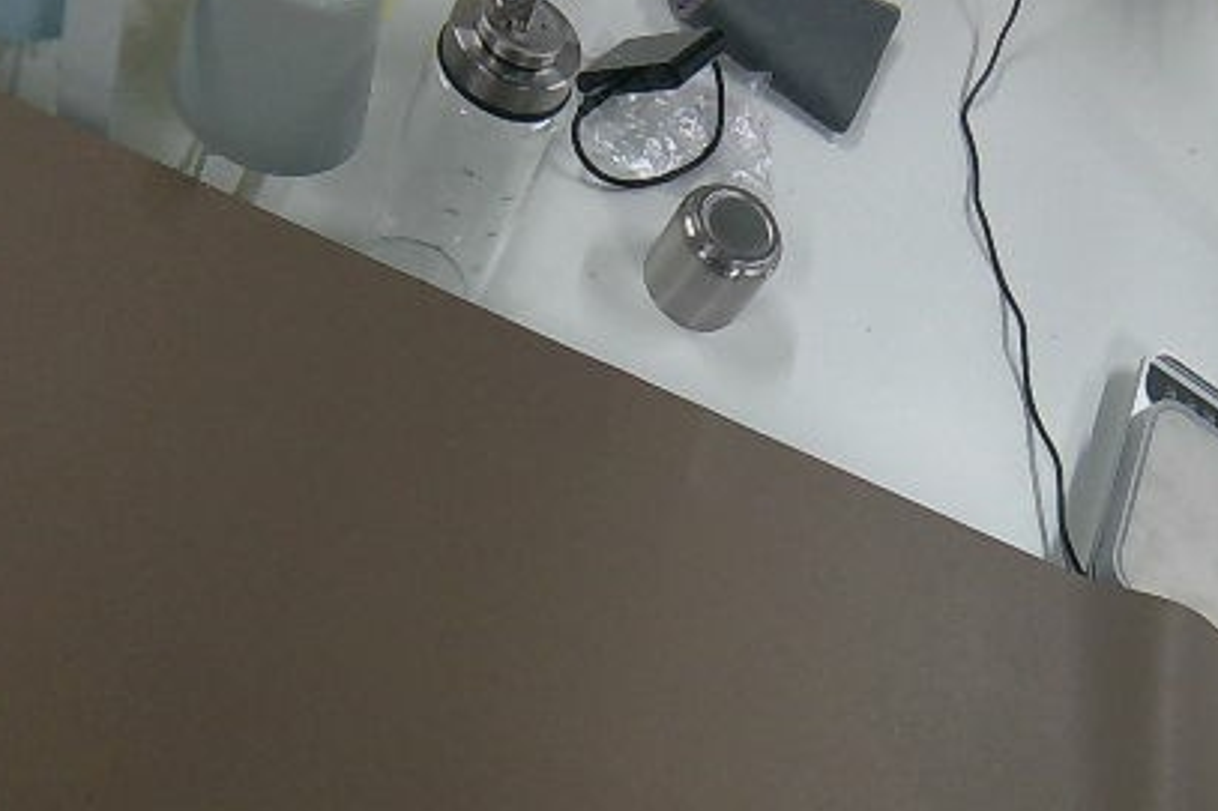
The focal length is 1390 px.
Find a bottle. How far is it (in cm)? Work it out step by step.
Position in the image: (492, 103)
Edges: (423, 82), (554, 134)
Apparent size = sqrt((554 - 423)**2 + (134 - 82)**2) = 141 px
Physical size ~ 5.1 cm
Distance from the camera = focal length * physical size / apparent size = 1390 * 5.1 / 141 = 50.3 cm
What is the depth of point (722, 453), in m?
0.558
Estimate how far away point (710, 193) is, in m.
0.678
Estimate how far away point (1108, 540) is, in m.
0.741
